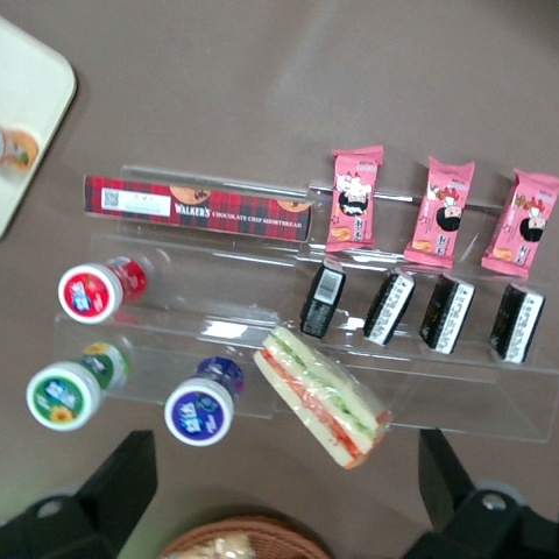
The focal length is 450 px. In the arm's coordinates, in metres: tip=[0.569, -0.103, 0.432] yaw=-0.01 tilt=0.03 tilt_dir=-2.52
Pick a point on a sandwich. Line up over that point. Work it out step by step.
Sandwich: pixel (341, 412)
Spot straight below the gripper: (318, 290)
Gap right in the picture ≈ 0.021 m
Gap up in the picture ≈ -0.087 m
Picture right, in the arm's axes = (cos(yaw), sin(yaw)) = (cos(-0.01), sin(-0.01)) = (1.000, -0.010)
Picture up, in the arm's axes = (-sin(yaw), cos(yaw)) = (0.010, 1.000)
Move = gap right * picture right + gap up * picture up = 0.021 * (1.000, -0.010) + (-0.087) * (0.010, 1.000) = (0.020, -0.087) m
Goal = tip + move = (0.569, -0.103) + (0.020, -0.087) = (0.589, -0.190) m
Distance to move = sqrt(0.020^2 + (-0.087)^2) = 0.089 m
Lined up already (within 0.02 m)? 0.089 >= 0.02, so no
